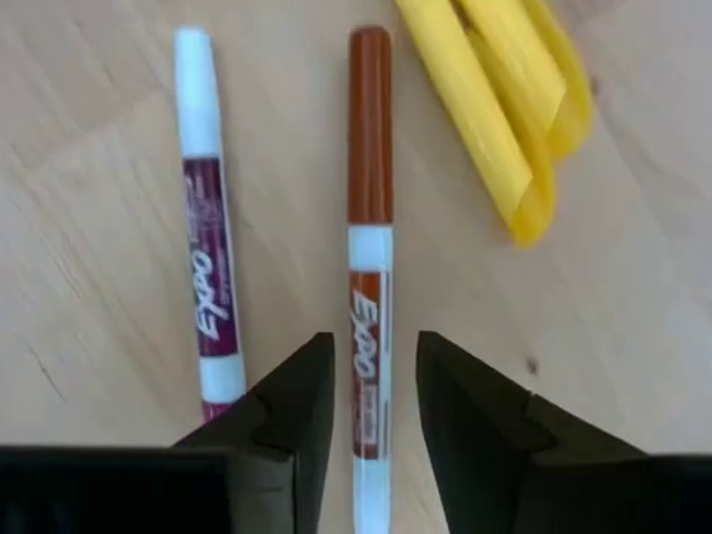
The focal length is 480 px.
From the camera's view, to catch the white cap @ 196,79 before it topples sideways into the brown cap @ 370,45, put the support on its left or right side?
right

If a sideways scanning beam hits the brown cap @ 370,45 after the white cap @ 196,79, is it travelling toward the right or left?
right

